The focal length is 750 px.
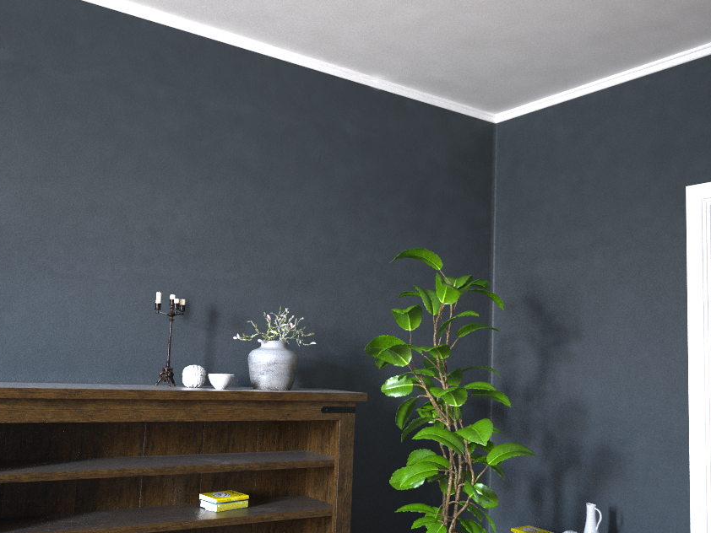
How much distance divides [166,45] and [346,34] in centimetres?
91

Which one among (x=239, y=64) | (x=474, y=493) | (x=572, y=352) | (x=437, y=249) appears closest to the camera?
(x=474, y=493)

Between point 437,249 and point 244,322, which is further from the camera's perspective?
point 437,249

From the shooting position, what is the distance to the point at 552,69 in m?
4.24

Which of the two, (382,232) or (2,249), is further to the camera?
(382,232)

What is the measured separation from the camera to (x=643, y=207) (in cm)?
406

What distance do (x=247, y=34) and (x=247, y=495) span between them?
2.33 m

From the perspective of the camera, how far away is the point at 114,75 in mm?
3546

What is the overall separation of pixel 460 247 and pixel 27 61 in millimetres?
2700

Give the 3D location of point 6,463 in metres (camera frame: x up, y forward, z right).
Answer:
(-0.81, 3.03, -1.43)

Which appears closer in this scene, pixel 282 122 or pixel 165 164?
pixel 165 164

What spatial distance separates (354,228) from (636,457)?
1943 millimetres

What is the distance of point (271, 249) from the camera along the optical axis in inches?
156

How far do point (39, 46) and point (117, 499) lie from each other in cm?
208

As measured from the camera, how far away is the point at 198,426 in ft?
11.8

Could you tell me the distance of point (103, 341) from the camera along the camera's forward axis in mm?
3415

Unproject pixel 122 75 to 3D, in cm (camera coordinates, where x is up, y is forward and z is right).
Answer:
(92, 357, -112)

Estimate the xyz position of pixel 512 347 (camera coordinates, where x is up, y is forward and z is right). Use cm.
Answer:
(-51, 472, 98)

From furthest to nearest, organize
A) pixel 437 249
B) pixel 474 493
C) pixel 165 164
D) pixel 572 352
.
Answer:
pixel 437 249
pixel 572 352
pixel 165 164
pixel 474 493

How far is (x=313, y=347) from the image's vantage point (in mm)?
4072

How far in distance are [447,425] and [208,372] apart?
120 centimetres

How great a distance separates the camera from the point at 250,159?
3937 millimetres

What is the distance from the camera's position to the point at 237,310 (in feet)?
12.5
